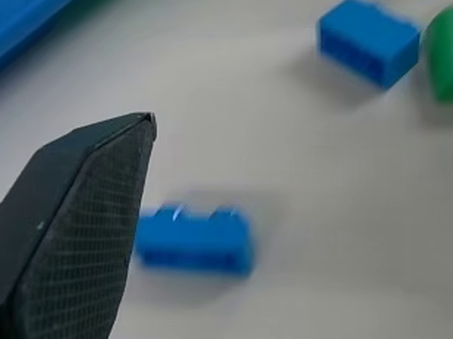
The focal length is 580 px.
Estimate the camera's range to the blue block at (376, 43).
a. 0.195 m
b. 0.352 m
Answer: a
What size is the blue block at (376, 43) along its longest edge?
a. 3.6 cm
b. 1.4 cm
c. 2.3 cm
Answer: a
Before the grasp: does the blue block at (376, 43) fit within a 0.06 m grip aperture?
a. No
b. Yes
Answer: b
